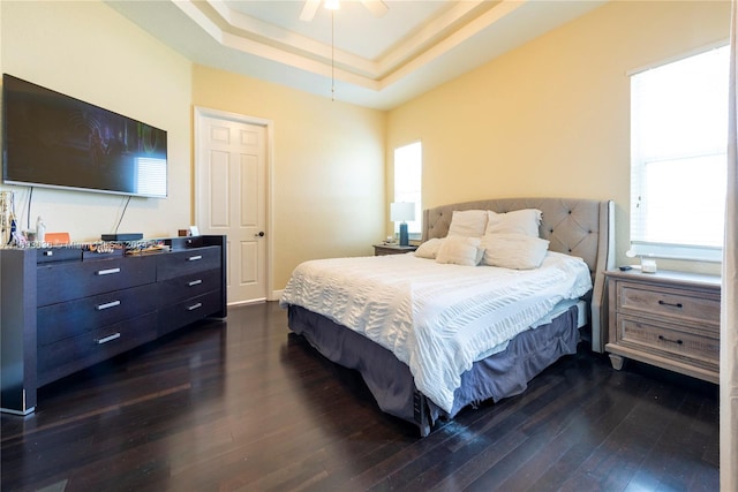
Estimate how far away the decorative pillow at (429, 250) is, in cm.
325.8
